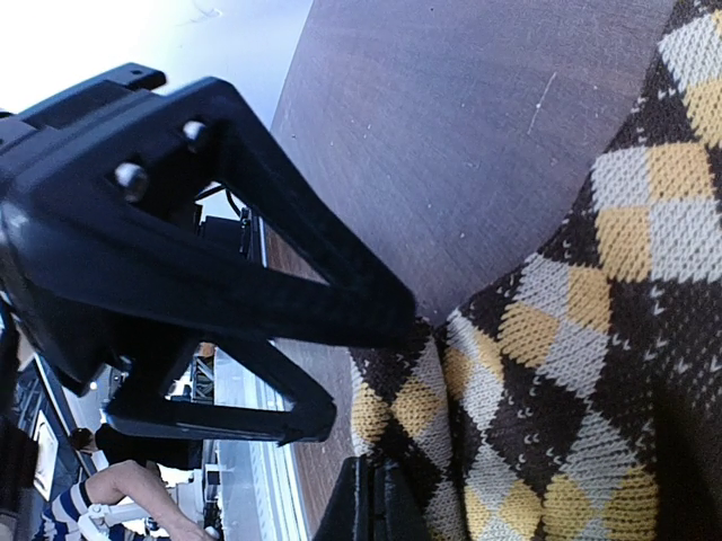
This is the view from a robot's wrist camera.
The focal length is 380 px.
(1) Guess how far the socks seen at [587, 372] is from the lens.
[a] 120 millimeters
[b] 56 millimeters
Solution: b
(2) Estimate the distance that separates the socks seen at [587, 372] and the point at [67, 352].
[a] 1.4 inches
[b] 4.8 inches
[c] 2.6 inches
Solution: b
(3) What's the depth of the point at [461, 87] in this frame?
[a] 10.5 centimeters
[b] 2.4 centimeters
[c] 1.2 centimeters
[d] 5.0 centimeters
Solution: a
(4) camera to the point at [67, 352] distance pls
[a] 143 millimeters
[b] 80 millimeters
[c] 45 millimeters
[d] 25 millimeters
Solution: b
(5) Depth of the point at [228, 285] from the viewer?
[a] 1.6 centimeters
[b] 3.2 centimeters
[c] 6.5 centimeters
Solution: c
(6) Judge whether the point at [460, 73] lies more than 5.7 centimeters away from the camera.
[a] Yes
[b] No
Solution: a
